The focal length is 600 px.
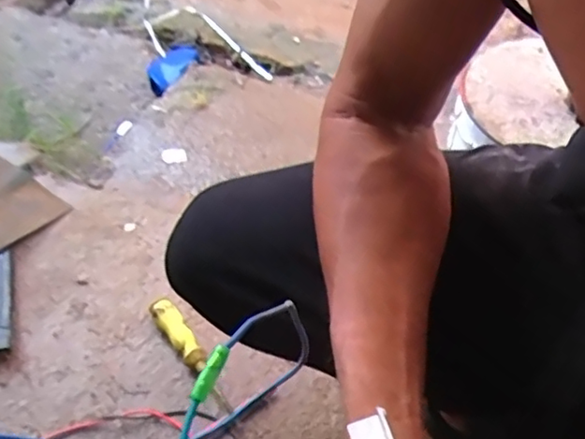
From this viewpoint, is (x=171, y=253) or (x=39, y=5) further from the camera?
(x=39, y=5)

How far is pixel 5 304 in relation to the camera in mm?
781

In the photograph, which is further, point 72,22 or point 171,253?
point 72,22

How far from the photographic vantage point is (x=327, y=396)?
0.702 meters

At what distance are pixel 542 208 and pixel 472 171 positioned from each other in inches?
2.30

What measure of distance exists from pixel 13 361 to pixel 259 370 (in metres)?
0.296

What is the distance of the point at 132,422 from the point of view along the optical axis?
0.668 metres

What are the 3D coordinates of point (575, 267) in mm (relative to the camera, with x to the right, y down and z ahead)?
(196, 33, 415)

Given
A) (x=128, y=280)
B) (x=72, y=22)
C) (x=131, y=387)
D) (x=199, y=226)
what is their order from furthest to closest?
(x=72, y=22)
(x=128, y=280)
(x=131, y=387)
(x=199, y=226)

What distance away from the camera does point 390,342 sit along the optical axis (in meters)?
0.364

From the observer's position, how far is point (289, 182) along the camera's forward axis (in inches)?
20.09

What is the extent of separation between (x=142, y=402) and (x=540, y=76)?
664 millimetres

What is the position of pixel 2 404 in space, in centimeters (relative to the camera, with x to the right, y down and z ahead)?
(-32.8, 21.0, 68.5)

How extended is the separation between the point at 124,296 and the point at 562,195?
0.565 m

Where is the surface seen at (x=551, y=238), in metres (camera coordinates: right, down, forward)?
(0.187, 0.013, 0.431)

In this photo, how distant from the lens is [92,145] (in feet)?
5.030

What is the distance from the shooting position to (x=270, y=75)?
1591mm

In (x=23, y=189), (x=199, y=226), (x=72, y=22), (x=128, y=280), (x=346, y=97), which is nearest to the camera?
(x=346, y=97)

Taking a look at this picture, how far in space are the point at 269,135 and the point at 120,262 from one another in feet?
2.050

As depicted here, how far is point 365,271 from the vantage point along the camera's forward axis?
1.251 ft

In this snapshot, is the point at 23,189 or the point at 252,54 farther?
the point at 252,54

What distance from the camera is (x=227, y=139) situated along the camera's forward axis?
1362 millimetres

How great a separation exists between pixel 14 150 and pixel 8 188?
0.469 feet
